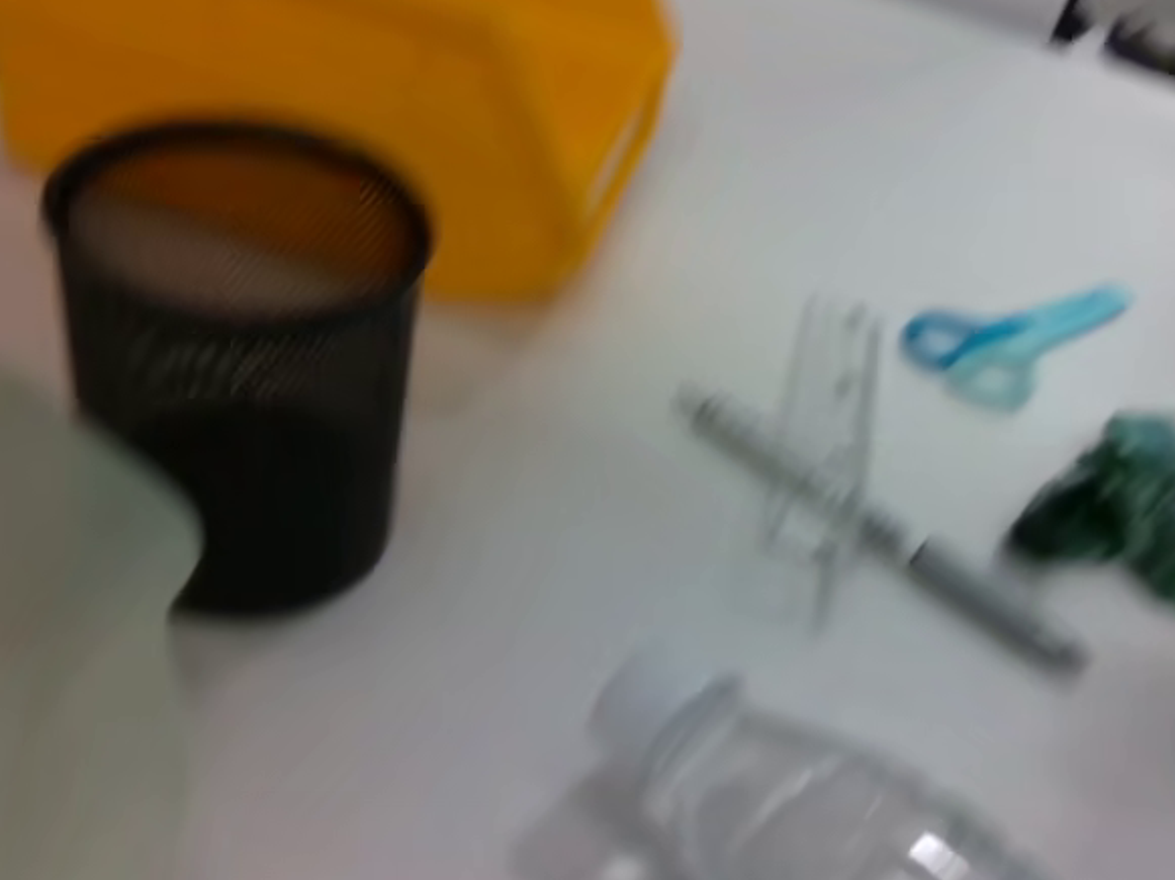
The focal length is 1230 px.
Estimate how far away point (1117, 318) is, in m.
0.517
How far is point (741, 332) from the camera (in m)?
0.455
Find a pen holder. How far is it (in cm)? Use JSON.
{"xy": [233, 353], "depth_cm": 25.6}
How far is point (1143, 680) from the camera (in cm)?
36.5
